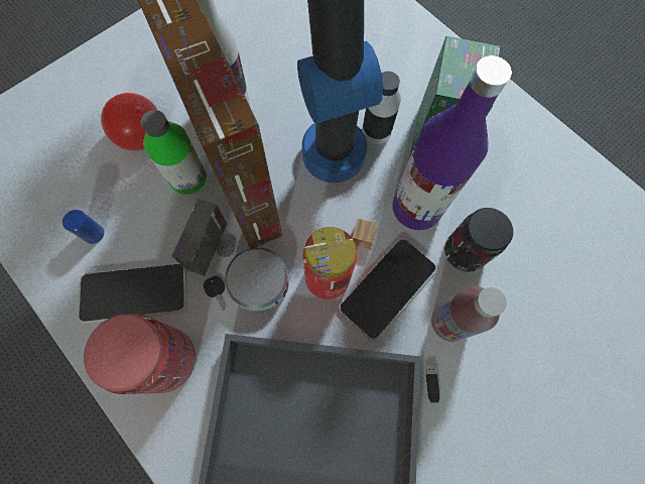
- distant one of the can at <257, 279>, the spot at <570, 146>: the spot at <570, 146>
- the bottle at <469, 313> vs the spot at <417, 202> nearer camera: the bottle at <469, 313>
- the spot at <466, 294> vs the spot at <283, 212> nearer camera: the spot at <466, 294>
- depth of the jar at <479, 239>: 21.5 in
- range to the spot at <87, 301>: 23.9 in
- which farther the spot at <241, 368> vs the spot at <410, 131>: the spot at <410, 131>
